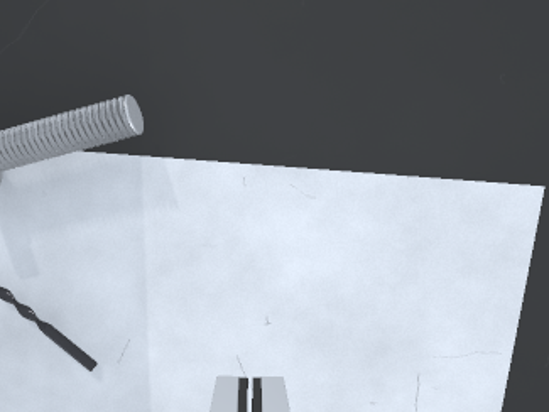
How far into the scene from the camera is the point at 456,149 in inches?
7.27

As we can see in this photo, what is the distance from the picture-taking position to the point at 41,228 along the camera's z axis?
0.197m

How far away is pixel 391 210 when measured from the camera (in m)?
0.188

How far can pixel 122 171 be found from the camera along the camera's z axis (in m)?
0.192

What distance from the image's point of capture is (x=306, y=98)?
18.6 cm

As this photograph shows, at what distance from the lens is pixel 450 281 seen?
190mm

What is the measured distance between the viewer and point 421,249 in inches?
7.44

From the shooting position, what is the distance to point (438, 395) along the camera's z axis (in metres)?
0.195
